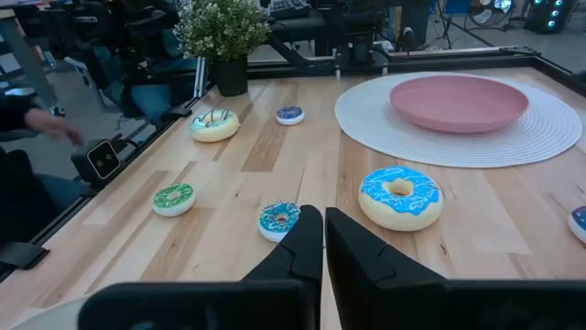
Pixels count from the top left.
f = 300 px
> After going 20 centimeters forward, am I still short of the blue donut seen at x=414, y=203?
No
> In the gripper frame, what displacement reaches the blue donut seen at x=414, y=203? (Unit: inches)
4.1 inches to the right / 2.9 inches down / 6.2 inches forward
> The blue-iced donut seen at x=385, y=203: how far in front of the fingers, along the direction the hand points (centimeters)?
16.1 centimeters
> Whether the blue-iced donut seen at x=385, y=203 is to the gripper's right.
Yes
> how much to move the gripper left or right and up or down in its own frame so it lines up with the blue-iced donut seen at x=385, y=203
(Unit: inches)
3.1 inches to the right / 3.0 inches down
